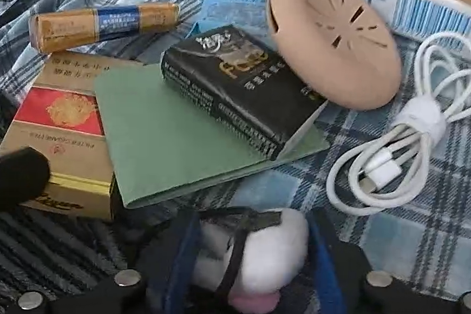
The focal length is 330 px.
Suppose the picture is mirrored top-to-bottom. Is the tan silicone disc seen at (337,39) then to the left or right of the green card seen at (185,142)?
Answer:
right
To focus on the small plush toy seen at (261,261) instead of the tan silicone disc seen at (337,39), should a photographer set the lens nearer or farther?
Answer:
nearer
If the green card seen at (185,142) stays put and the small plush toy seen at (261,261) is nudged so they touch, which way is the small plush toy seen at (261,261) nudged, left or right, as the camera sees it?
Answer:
left
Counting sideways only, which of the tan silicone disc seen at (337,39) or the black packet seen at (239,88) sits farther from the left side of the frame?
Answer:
the tan silicone disc
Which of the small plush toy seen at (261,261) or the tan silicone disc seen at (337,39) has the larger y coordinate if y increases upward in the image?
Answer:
the tan silicone disc
